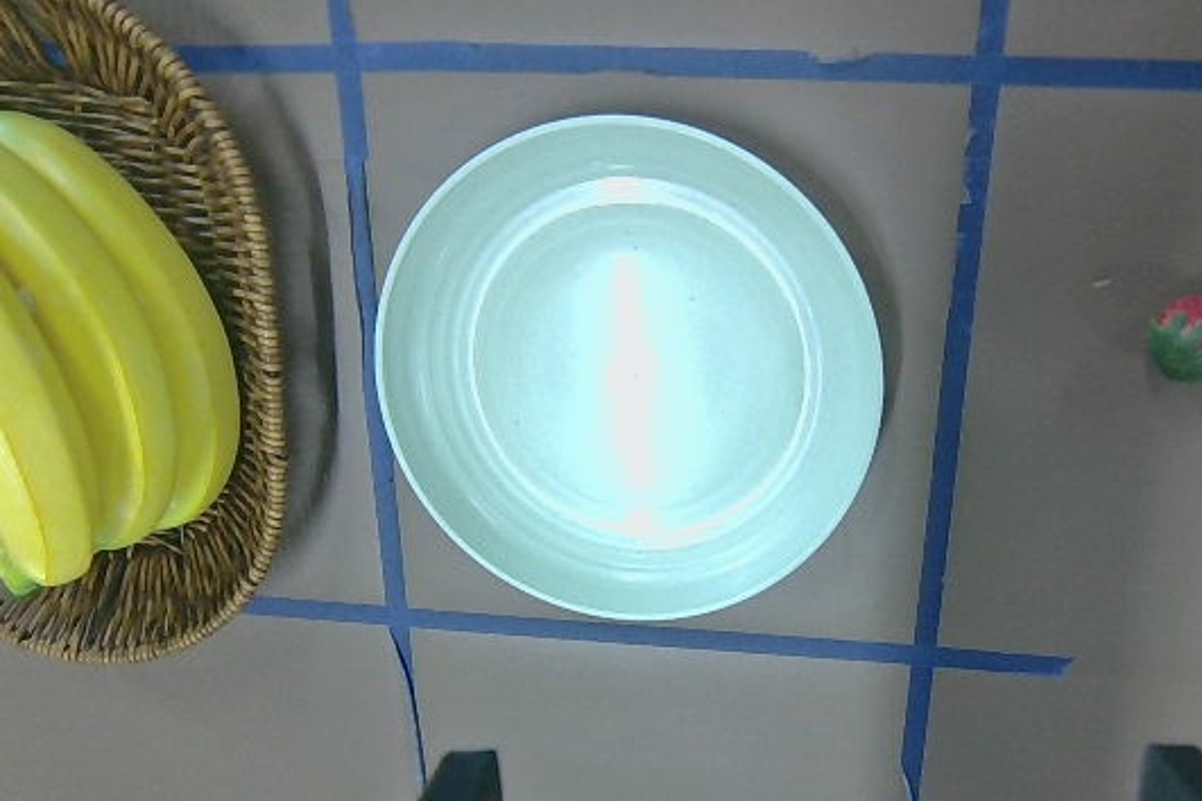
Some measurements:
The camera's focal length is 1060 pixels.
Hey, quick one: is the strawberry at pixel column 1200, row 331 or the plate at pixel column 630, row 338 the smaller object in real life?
the strawberry
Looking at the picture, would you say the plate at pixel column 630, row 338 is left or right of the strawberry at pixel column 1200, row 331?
left
